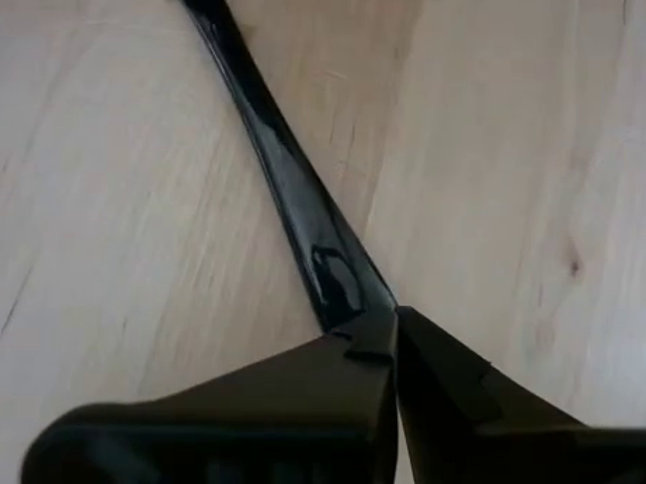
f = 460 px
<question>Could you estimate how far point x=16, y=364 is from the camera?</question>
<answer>11.2 cm</answer>
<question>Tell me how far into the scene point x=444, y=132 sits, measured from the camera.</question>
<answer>13.7 cm</answer>
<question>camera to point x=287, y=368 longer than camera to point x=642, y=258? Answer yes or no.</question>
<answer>No</answer>
